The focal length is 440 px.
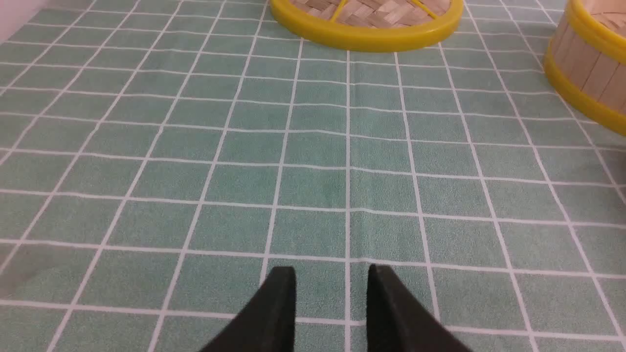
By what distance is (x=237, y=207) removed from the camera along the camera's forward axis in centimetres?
29.2

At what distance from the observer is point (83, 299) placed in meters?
0.241

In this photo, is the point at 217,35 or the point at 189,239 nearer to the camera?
the point at 189,239

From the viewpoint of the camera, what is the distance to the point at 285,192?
0.994ft

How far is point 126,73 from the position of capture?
409 millimetres

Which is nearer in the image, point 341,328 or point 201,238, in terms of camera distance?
point 341,328

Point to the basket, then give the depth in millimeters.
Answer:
(586, 74), 363 millimeters

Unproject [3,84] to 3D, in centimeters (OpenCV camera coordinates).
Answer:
(-27.6, -8.5, 39.0)

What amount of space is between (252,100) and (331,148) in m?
0.093

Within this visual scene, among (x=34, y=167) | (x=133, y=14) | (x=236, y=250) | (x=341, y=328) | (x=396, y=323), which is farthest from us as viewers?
(x=133, y=14)

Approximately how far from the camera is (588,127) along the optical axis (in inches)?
14.76

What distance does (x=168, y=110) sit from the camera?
0.371 metres

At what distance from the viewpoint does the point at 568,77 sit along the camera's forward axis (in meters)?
0.389

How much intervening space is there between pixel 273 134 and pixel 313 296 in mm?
152

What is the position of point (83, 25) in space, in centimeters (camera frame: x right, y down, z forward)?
(-24.9, -16.7, 47.5)

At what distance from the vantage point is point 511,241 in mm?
279

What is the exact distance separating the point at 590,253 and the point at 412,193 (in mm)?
114

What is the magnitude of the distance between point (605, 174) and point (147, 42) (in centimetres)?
43.0
